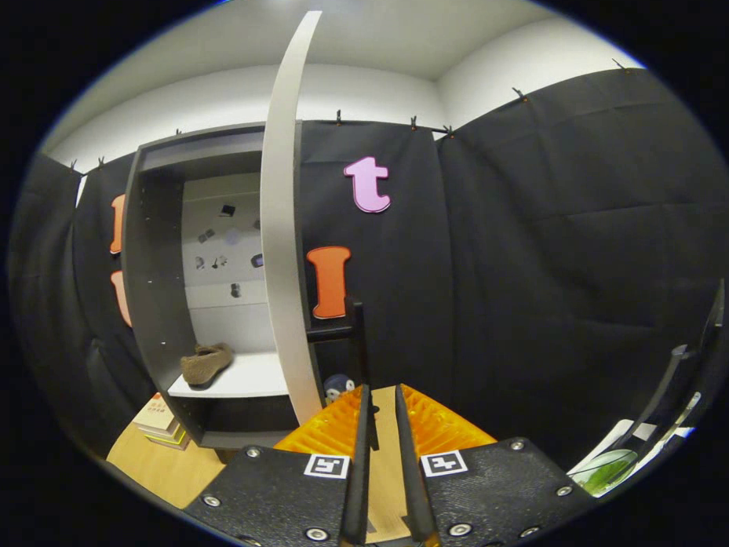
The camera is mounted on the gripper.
Between point (175,384) and point (504,344), the one closer to the camera is point (175,384).
Of point (223,413) and point (405,151), the one nearer the lens is point (223,413).
For point (242,295) versus point (484,176), closer to the camera is point (242,295).
Taking depth into account, point (175,384) and point (484,176) are 125.8cm apart.
In this image, the depth of point (551,381) is roughly 63.5cm.
